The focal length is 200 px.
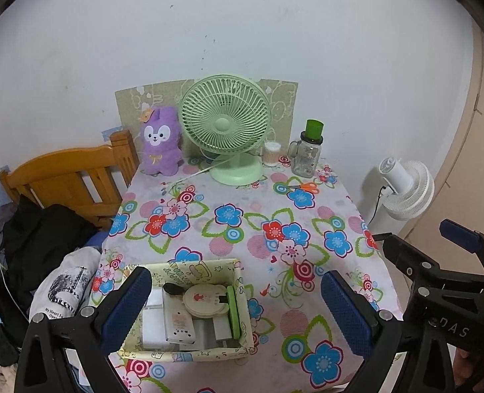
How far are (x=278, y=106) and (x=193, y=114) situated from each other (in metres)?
0.327

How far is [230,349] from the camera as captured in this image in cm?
21.6

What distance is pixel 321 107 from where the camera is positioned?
638mm

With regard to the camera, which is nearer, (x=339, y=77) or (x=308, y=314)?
(x=308, y=314)

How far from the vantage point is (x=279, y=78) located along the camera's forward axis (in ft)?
1.844

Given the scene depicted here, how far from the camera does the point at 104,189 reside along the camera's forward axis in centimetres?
71.9

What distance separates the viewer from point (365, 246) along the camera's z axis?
0.454 meters

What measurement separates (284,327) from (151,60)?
2.500ft

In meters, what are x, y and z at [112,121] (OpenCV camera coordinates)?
(-0.453, -0.273, 0.577)

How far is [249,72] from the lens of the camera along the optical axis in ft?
1.791

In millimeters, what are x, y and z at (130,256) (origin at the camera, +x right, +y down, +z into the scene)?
(-257, 135, 409)

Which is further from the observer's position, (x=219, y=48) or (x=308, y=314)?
(x=219, y=48)

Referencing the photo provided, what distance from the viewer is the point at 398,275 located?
1100 millimetres

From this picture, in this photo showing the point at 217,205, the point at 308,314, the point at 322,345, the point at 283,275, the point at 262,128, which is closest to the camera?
the point at 322,345

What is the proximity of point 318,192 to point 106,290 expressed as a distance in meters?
0.629

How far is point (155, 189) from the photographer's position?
58.6 cm

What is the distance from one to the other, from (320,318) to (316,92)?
25.99 inches
